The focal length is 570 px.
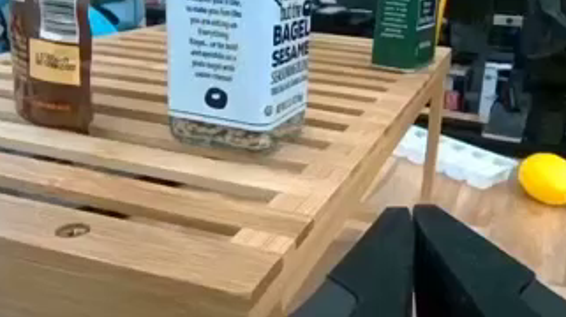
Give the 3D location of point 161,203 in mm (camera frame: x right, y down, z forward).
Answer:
(-36, 13, 178)

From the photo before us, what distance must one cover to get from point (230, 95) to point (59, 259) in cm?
8.1

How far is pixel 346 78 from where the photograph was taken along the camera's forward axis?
36.1cm

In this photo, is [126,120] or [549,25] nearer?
[126,120]

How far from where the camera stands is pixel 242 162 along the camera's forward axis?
208mm

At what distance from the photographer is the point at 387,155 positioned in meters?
0.26

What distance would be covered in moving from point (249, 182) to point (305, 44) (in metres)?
0.06

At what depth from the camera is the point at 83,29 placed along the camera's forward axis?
22.2 cm

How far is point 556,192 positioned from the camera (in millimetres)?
571

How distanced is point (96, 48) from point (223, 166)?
253 millimetres

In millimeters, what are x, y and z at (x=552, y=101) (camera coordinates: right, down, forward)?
(338, -71, 678)

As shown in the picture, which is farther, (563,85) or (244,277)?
(563,85)

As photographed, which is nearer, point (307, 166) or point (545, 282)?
point (307, 166)

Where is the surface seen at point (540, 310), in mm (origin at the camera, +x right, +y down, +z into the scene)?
(29, 17, 62)

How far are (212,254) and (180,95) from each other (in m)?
0.08

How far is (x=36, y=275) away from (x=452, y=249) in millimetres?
112

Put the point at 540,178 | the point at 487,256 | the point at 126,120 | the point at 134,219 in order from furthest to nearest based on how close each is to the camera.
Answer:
the point at 540,178 → the point at 126,120 → the point at 134,219 → the point at 487,256

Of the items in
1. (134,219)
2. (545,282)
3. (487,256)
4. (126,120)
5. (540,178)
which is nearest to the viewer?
(487,256)

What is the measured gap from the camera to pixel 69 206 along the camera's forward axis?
18.4 cm

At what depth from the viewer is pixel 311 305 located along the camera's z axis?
0.221ft

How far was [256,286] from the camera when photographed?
0.14 meters

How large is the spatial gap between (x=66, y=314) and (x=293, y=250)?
59mm

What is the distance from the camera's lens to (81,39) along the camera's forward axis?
0.22 m
